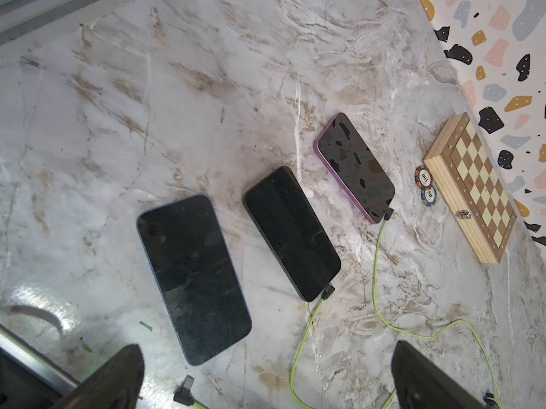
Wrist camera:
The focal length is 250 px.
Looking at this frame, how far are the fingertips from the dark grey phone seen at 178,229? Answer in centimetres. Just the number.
17
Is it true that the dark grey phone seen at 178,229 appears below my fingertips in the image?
no
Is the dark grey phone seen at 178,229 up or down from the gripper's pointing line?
down
